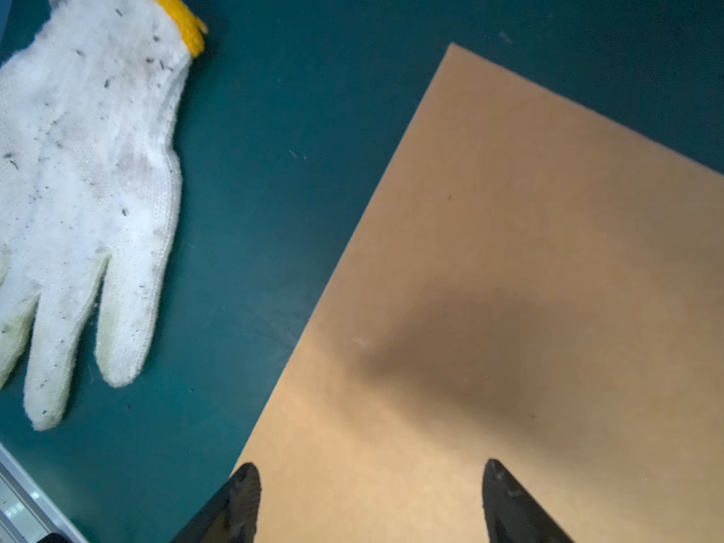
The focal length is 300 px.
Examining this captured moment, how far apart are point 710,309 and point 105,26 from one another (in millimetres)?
259

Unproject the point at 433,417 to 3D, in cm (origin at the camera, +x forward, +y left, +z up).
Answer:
(12.1, -3.0, -5.7)

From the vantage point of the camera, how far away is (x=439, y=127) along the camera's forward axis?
119 millimetres

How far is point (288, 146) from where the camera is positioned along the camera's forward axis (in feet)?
0.451

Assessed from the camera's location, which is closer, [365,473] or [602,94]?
[602,94]

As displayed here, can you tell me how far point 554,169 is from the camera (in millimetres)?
109

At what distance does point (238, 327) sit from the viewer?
14.7cm

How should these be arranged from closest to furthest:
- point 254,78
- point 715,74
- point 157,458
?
point 715,74 → point 254,78 → point 157,458

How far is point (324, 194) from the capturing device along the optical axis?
0.438ft

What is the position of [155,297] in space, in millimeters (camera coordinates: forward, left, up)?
(155, 103, -13)

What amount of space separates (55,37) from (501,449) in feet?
0.856

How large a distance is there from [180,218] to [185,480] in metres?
0.130

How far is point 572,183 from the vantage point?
0.107 metres

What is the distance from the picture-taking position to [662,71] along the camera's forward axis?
3.97 inches

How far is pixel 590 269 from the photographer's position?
0.347 ft

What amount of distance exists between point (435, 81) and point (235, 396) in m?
0.158

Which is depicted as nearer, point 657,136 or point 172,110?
point 657,136

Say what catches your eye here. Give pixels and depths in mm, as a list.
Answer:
- white knitted glove (59, 197): 162 mm
